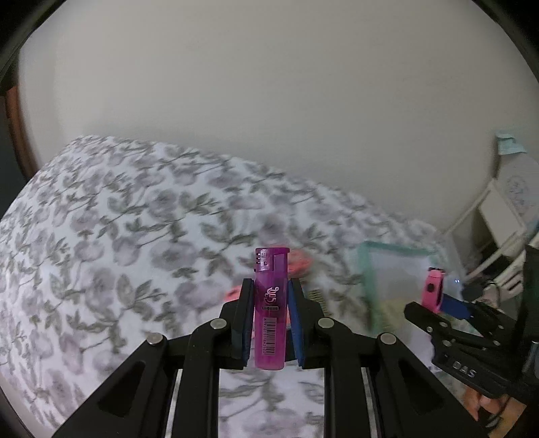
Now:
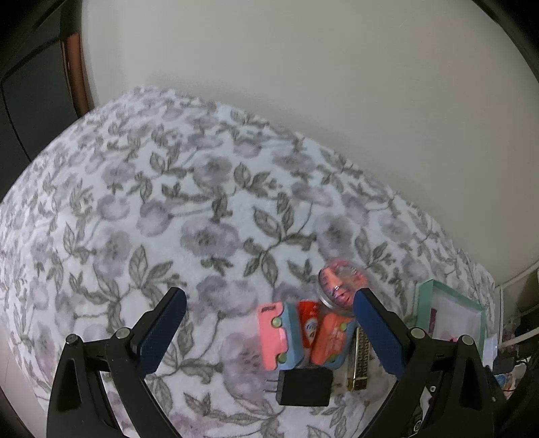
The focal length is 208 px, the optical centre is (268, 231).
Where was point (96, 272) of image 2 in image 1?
[90, 307]
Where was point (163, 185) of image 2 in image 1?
[126, 223]
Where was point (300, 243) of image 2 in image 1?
[244, 241]
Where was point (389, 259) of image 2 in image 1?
[322, 236]
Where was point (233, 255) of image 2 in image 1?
[195, 263]
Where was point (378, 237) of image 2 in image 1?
[307, 221]
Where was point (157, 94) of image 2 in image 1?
[98, 142]
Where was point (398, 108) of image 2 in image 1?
[303, 113]
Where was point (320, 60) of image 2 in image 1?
[233, 88]
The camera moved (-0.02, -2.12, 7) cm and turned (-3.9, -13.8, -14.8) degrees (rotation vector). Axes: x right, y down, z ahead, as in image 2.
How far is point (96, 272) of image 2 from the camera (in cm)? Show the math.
In image 1: (90, 307)
Lens distortion: too large to triangulate
Estimated depth ~ 18.8 cm
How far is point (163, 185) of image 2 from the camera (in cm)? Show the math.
In image 1: (126, 223)
Lens distortion: too large to triangulate
Estimated depth ~ 26.9 cm
